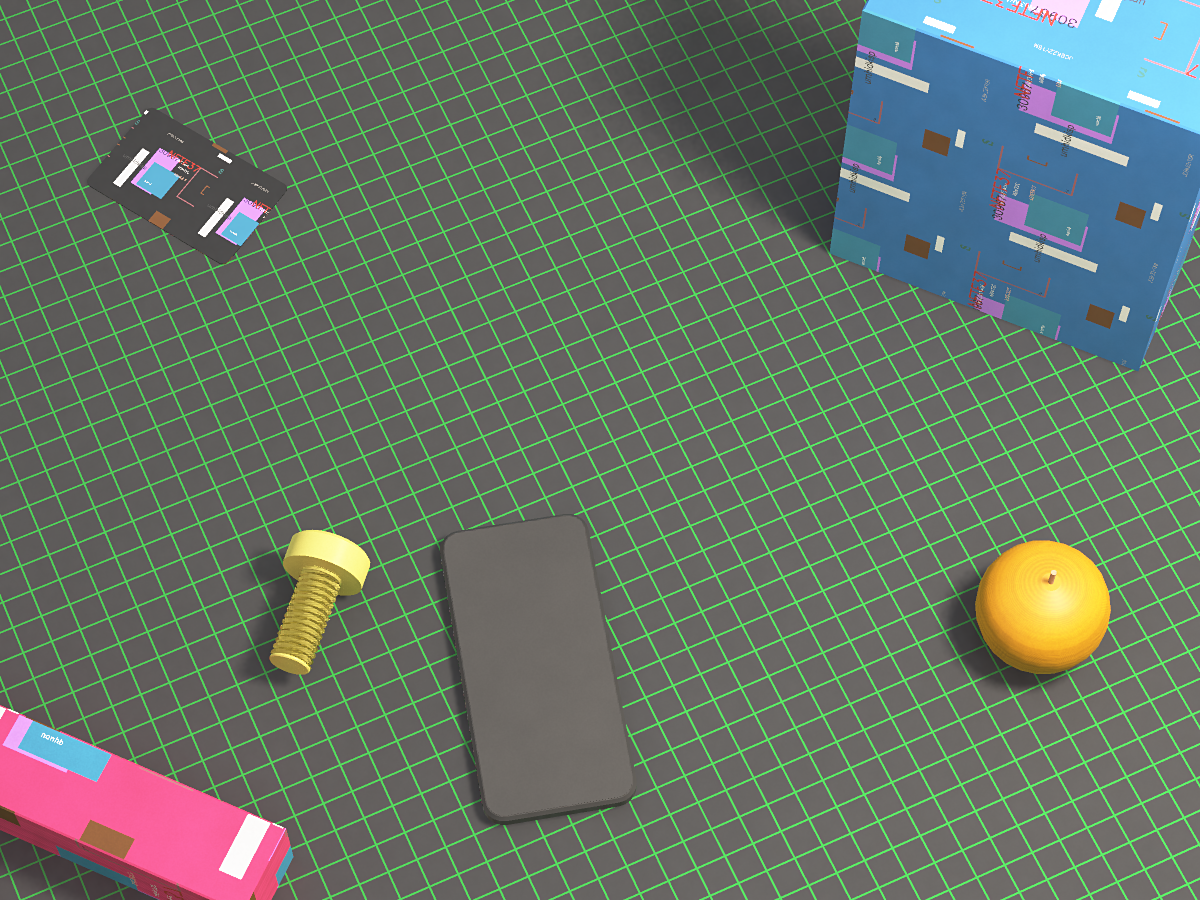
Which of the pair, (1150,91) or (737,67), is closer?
(1150,91)

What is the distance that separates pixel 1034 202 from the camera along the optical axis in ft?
4.59

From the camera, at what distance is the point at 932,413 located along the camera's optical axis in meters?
1.48

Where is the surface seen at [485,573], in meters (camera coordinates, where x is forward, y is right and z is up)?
(1.428, -0.053, -0.057)

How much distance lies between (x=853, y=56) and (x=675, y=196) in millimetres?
123

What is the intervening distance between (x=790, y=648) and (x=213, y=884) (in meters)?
0.29

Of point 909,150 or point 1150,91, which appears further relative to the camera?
point 909,150

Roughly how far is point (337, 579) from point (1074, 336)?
371mm

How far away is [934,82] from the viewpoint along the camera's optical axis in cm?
135.1

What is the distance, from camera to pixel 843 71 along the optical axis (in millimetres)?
1561

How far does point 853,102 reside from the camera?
1391 millimetres

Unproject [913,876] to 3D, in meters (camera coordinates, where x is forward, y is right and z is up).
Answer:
(1.372, 0.139, -0.189)

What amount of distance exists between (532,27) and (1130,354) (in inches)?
13.67

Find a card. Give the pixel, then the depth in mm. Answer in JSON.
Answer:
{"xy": [187, 185], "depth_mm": 1530}

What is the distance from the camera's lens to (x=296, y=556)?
140.4cm

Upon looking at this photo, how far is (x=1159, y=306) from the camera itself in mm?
1427

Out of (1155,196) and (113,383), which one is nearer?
(1155,196)

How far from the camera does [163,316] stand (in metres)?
1.50

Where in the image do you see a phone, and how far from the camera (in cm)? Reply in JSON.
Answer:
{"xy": [537, 670], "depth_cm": 140.7}
